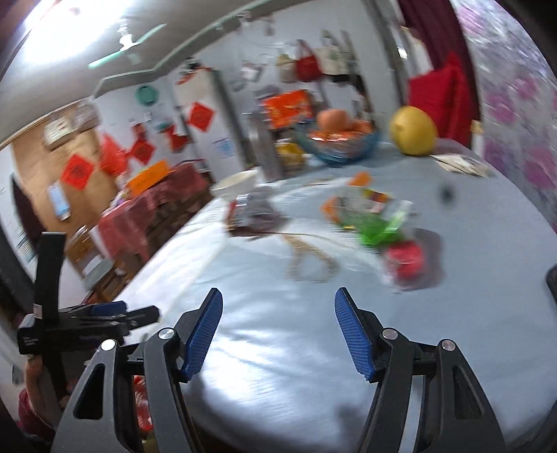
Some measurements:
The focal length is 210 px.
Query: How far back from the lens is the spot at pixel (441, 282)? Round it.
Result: roughly 16 centimetres
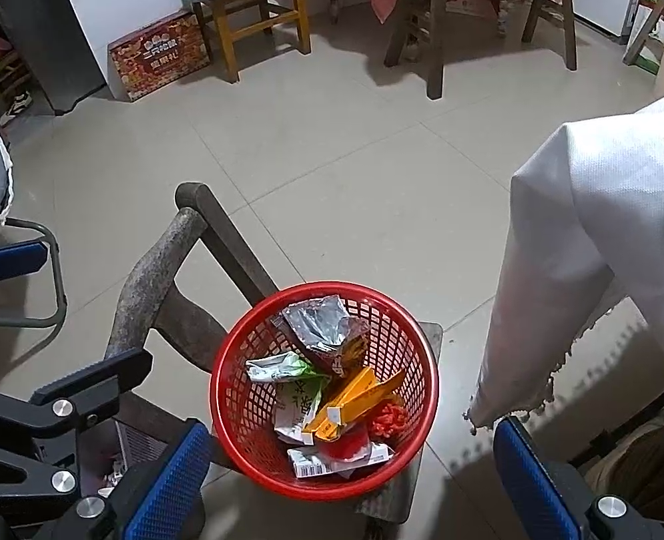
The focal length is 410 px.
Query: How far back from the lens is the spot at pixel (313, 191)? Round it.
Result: roughly 105 centimetres
